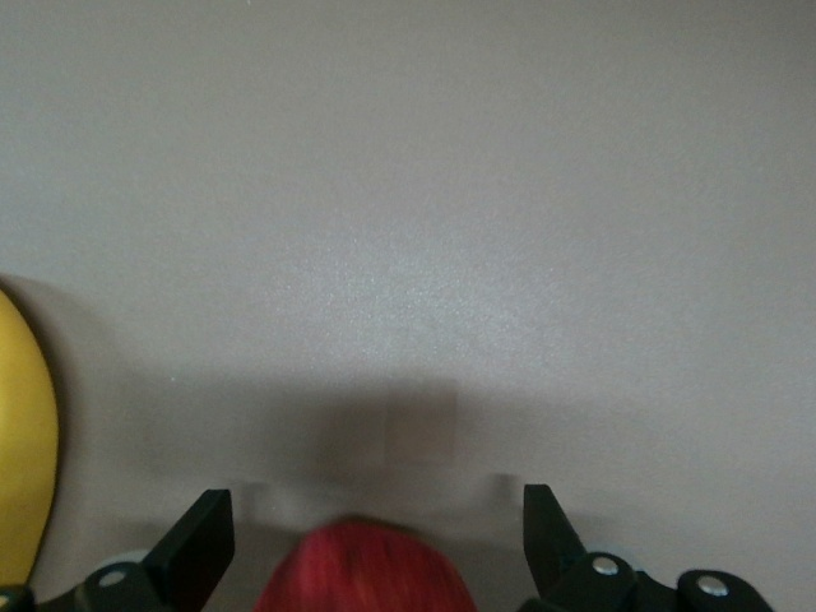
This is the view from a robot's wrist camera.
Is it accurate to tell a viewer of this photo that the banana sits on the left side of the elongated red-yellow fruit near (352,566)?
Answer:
Yes
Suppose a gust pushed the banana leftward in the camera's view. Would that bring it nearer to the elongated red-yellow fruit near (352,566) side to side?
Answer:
No
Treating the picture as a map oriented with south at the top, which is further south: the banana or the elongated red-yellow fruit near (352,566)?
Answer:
The banana
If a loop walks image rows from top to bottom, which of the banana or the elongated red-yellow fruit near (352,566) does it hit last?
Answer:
The elongated red-yellow fruit
